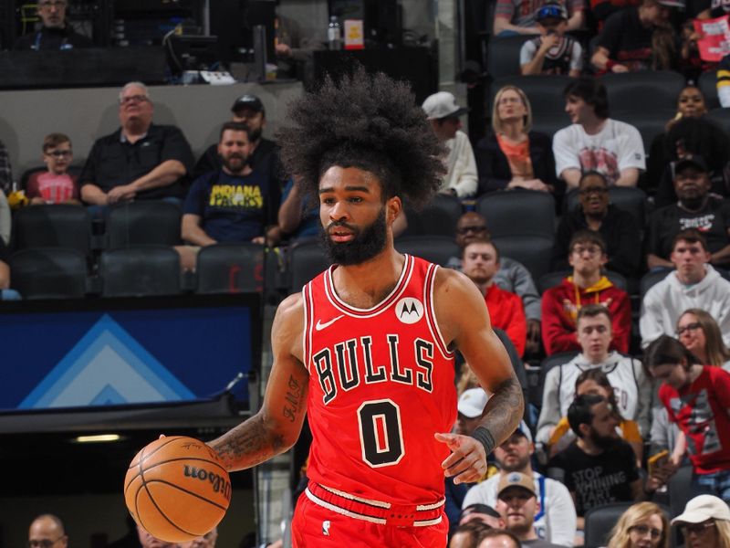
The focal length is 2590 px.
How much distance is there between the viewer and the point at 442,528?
28.8 ft

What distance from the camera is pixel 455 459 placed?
7687mm

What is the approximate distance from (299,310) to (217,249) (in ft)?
31.9

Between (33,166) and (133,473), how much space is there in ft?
47.9

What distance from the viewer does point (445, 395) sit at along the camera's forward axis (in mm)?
8727

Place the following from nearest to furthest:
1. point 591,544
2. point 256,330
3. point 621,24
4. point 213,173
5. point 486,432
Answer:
point 486,432 → point 591,544 → point 256,330 → point 213,173 → point 621,24

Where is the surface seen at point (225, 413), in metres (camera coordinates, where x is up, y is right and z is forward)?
(-0.86, -0.86, 16.08)

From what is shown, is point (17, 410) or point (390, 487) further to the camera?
point (17, 410)

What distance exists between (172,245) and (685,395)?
5887mm

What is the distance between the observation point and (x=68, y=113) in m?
23.1

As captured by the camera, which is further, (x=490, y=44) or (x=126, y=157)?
(x=490, y=44)

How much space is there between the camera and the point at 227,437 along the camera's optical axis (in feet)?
29.5

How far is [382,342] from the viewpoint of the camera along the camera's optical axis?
855cm

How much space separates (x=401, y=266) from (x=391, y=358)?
20.3 inches

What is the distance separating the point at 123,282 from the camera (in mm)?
18484

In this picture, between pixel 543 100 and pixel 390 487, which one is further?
pixel 543 100

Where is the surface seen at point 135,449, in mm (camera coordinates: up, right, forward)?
(-1149, -1501, 16922)

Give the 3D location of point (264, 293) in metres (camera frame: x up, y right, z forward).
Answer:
(-0.14, -0.71, 18.27)

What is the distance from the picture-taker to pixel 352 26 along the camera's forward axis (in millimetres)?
24312

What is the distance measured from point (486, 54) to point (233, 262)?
8057 millimetres

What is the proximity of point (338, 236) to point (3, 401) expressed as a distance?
28.3 ft

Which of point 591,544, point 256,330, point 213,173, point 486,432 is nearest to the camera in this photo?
point 486,432

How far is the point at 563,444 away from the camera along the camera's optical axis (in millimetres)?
15562
